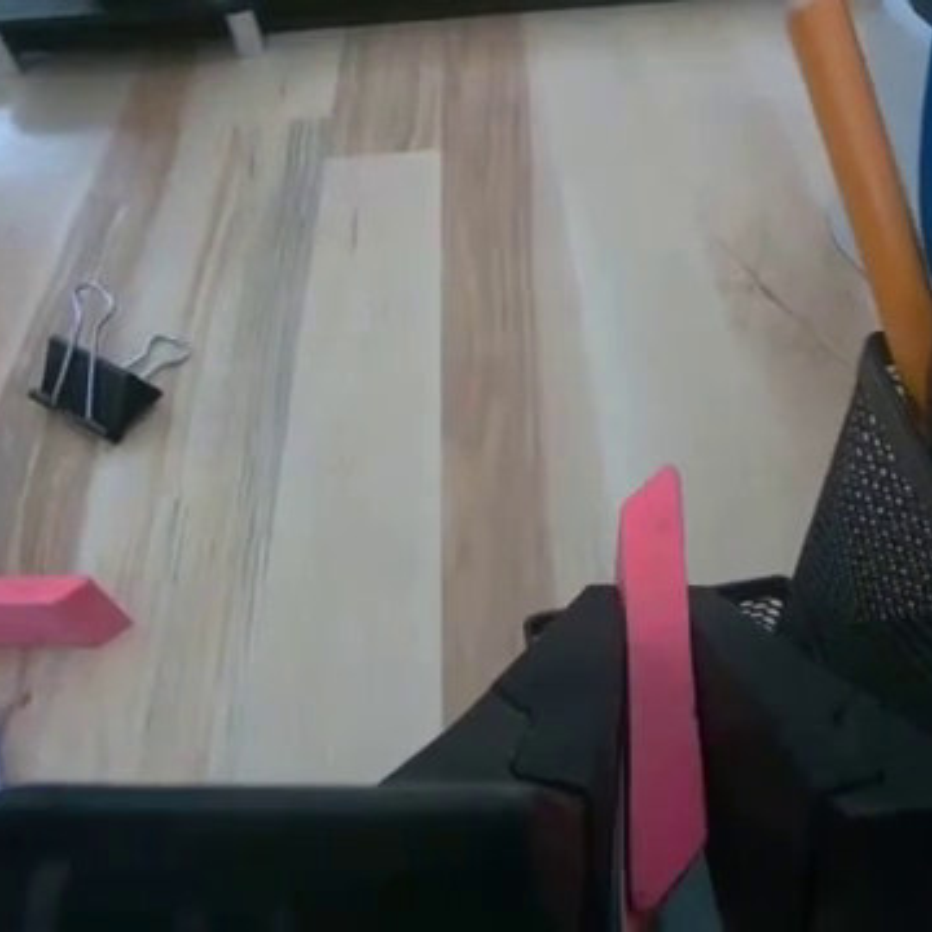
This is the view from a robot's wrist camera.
depth of the flat pink eraser seen at x=653, y=679
Measure in inches.
approx. 3.6 inches
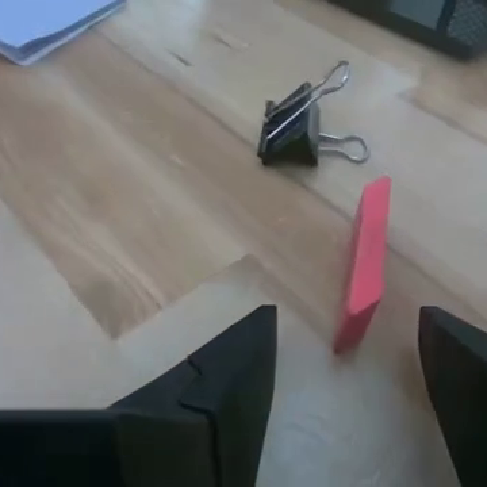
depth of the black binder clip seen at x=305, y=121
Measure in inches.
approx. 6.0 inches
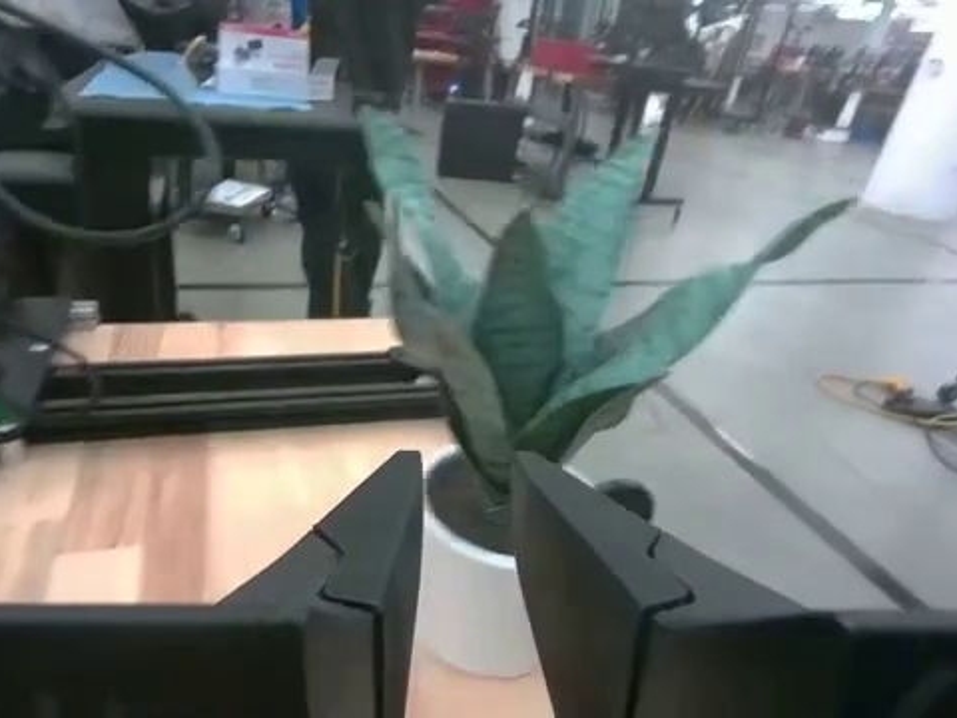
depth of the potted plant seen at x=513, y=379
Measure in inches.
approx. 10.2 inches
